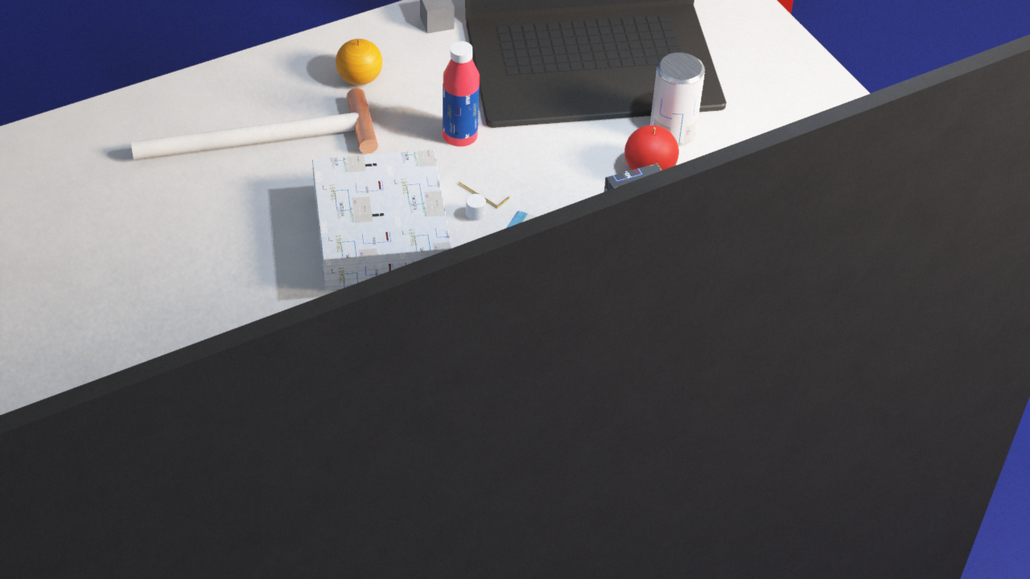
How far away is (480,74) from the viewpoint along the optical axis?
8.694 feet

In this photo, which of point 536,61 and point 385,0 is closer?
point 536,61

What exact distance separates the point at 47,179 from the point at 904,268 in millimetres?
1158

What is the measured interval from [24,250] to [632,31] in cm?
94.6

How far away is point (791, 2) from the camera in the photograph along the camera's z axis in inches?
157.55

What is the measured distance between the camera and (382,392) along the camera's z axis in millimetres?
1816

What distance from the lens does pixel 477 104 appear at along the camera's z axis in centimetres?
252.6

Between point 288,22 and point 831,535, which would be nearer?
point 831,535

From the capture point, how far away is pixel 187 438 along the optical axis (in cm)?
171.3

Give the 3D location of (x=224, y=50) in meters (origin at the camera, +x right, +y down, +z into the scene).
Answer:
(-0.629, -0.517, 3.930)

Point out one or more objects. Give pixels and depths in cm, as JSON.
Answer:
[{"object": "block", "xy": [437, 15], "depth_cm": 270.7}, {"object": "can", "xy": [677, 95], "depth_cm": 250.4}]

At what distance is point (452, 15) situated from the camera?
8.912ft

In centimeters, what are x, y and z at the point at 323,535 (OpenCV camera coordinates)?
(-20.4, 26.3, 193.8)

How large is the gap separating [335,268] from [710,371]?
0.529 m

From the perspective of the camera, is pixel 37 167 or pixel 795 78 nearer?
pixel 37 167

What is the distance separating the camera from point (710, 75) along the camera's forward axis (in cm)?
266.4

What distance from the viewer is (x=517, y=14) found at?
274.2 cm

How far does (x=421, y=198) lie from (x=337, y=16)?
1.707 meters
